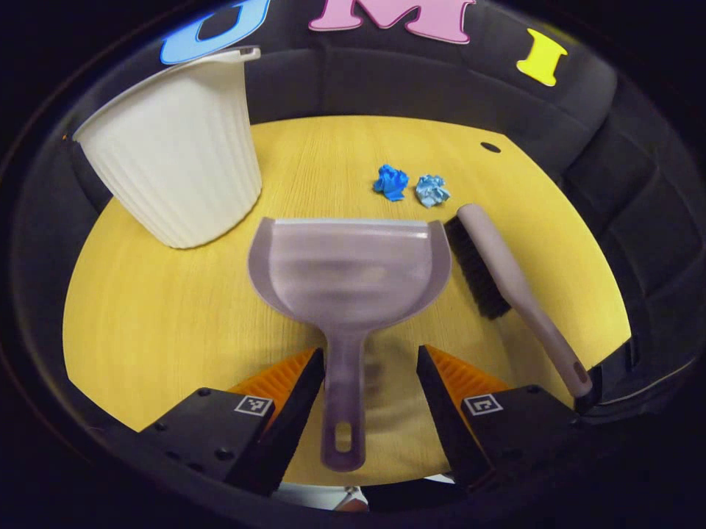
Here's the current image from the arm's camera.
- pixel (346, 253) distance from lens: 22 cm
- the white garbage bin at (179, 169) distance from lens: 15 cm
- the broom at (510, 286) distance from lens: 16 cm
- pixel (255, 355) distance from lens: 18 cm
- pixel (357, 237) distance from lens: 22 cm
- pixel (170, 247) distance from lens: 24 cm
